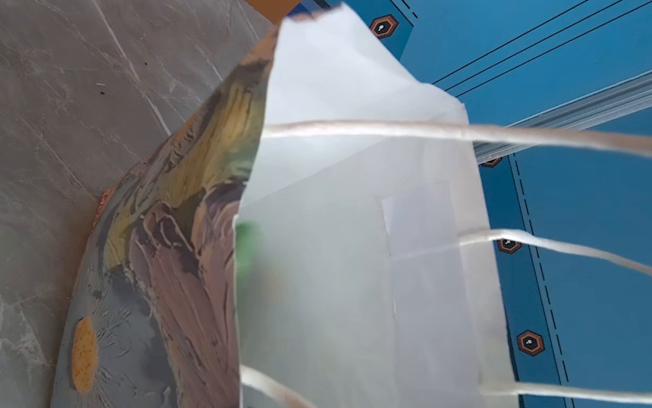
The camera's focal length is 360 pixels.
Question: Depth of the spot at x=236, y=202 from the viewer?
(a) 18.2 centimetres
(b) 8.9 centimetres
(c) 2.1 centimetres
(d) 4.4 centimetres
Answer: (b) 8.9 centimetres

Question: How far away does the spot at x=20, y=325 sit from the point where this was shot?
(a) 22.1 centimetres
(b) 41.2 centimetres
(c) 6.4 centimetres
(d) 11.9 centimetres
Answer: (a) 22.1 centimetres

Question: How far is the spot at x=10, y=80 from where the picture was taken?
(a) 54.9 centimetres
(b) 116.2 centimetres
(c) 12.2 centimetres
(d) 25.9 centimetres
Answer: (d) 25.9 centimetres

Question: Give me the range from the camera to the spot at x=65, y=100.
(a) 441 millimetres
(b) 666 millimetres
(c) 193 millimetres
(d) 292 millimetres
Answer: (d) 292 millimetres

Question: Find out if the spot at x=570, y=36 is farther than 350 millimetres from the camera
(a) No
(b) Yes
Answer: (b) Yes

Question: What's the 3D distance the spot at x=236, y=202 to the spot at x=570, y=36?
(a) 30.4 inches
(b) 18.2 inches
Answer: (a) 30.4 inches

